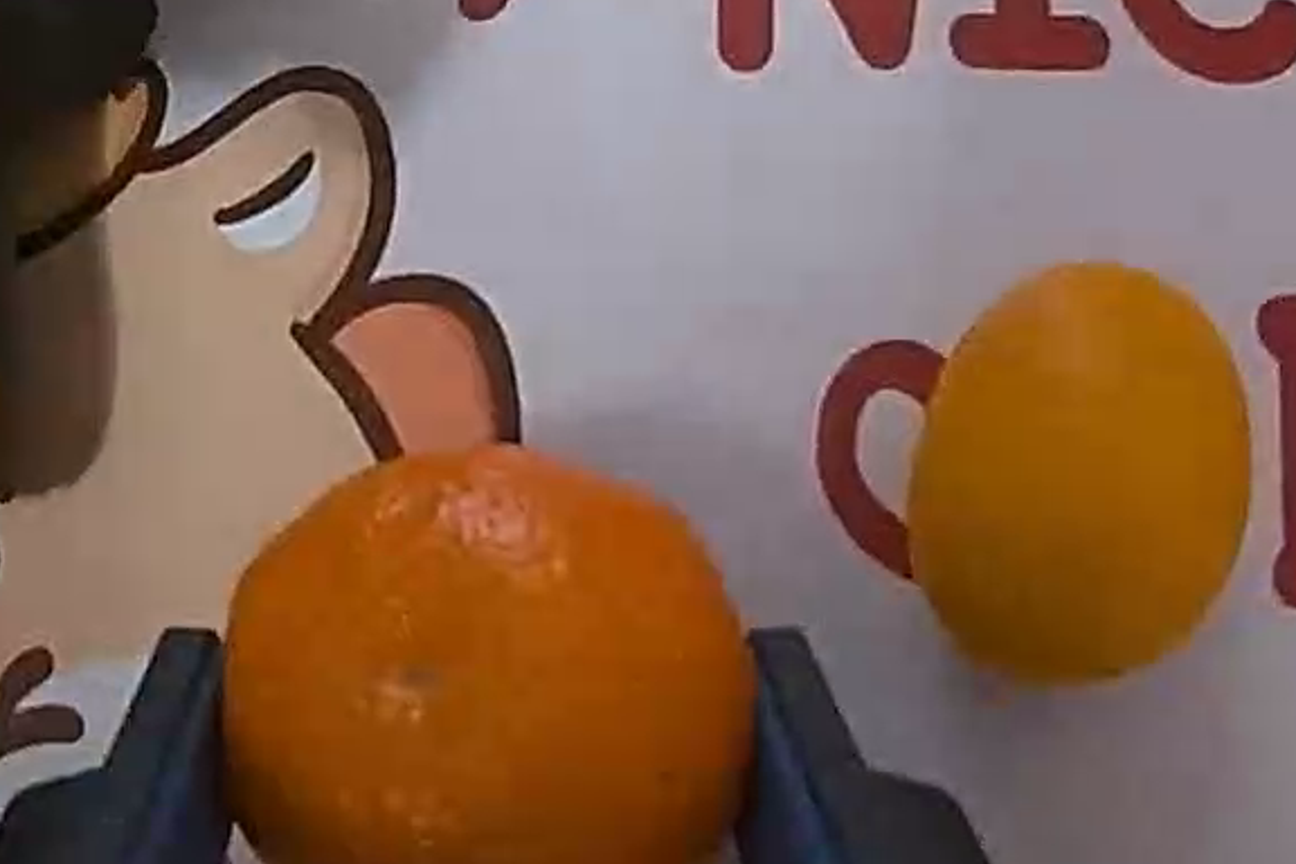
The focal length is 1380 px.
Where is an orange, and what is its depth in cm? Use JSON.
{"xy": [480, 660], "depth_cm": 9.7}
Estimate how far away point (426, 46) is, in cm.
15.9
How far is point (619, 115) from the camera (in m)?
0.15
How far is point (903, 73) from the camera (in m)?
0.14
